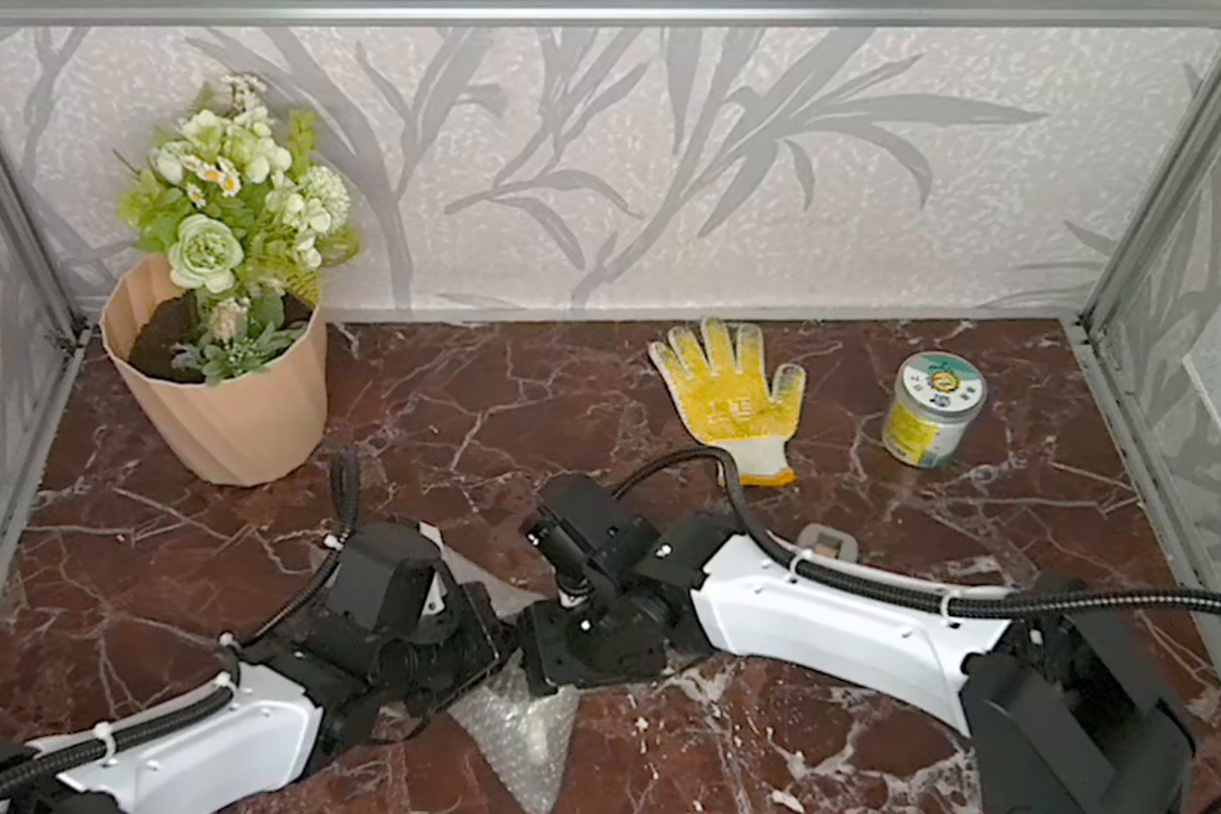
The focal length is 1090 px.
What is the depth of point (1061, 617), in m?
0.512
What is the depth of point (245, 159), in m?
0.926
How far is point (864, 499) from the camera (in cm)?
107.6
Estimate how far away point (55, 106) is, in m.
1.060
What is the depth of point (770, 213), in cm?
117.4
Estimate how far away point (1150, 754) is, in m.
0.517
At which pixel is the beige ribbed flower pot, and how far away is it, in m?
(257, 431), 0.983 m
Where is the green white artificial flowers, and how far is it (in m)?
(233, 192), 0.917 m
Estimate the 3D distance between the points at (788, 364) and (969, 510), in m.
0.241
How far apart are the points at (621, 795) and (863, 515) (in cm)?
37.5
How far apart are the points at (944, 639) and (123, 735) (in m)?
0.401
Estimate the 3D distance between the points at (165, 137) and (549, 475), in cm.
47.4
